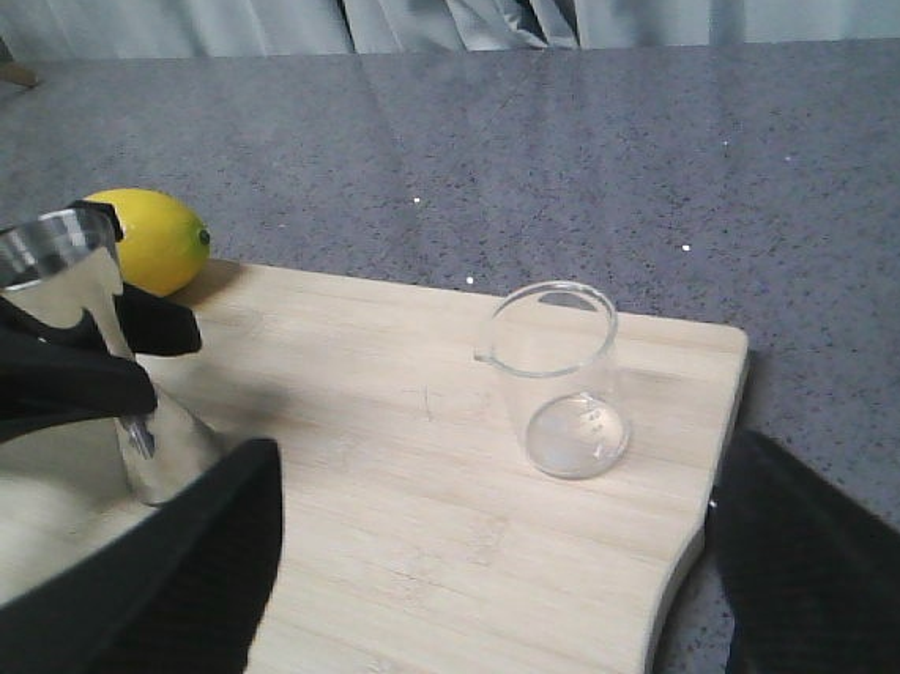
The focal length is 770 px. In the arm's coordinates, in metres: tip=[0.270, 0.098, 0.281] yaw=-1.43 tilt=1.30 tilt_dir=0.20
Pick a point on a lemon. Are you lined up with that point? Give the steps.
Lemon: pixel (163, 248)
Going straight down, the gripper lands: below the picture
Gap right in the picture ≈ -0.203 m
Gap up in the picture ≈ 0.266 m
Picture right, in the arm's axes = (cos(yaw), sin(yaw)) = (cos(-1.43), sin(-1.43)) = (0.140, -0.990)
Picture up, in the arm's axes = (-sin(yaw), cos(yaw)) = (0.990, 0.140)
Move = gap right × picture right + gap up × picture up = -0.203 × (0.140, -0.990) + 0.266 × (0.990, 0.140) = (0.235, 0.238) m
Goal = tip + move = (0.270, 0.098) + (0.235, 0.238) = (0.505, 0.336) m
Length of the move = √(0.235² + 0.238²) = 0.334 m
Lined up (within 0.02 m)? 0.334 ≥ 0.02, so no
